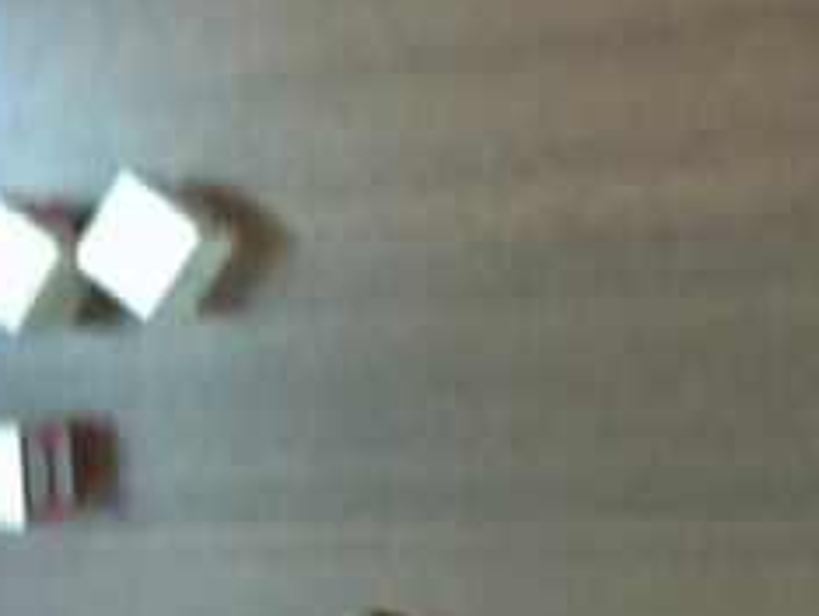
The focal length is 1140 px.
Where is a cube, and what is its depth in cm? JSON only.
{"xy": [155, 246], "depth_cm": 32.4}
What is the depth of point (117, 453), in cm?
36.3
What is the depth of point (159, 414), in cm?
35.9
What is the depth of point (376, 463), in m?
0.343
